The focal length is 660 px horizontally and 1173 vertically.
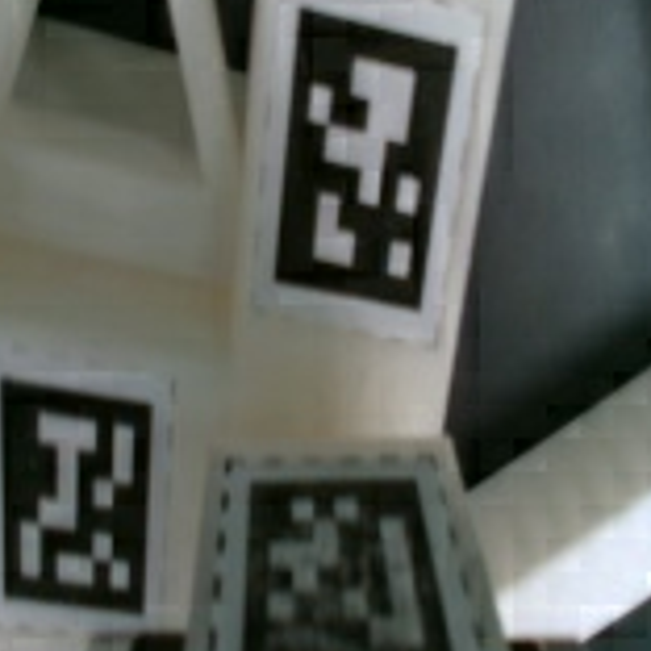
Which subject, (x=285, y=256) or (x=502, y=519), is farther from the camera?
(x=502, y=519)

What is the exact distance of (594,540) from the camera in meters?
0.191

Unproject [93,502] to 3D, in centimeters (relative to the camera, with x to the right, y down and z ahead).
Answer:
(-3.4, 1.5, 9.6)

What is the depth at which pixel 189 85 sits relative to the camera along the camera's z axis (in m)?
0.091

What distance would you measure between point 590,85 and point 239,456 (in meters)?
0.144

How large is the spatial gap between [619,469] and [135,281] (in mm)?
155

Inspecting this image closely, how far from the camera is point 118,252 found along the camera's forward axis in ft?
0.317

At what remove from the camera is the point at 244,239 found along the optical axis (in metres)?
0.088

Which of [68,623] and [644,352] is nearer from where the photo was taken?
[68,623]

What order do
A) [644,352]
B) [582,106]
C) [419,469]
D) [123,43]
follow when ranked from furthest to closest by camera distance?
1. [644,352]
2. [582,106]
3. [123,43]
4. [419,469]

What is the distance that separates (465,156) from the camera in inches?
3.45

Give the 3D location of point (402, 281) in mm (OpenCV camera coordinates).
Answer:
(11, -3, 91)

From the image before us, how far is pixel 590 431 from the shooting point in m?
0.210

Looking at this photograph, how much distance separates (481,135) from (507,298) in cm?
12.0

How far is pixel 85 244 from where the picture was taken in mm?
96

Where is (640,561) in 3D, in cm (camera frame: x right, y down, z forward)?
(8.9, 3.8, 19.3)

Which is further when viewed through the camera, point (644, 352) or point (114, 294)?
point (644, 352)

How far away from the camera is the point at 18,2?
8.8 cm

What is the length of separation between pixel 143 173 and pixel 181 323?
0.044 ft

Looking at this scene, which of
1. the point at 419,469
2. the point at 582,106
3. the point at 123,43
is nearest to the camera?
the point at 419,469

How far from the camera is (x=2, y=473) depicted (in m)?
0.093

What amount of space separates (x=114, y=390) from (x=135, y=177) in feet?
0.058

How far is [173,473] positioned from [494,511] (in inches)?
5.43
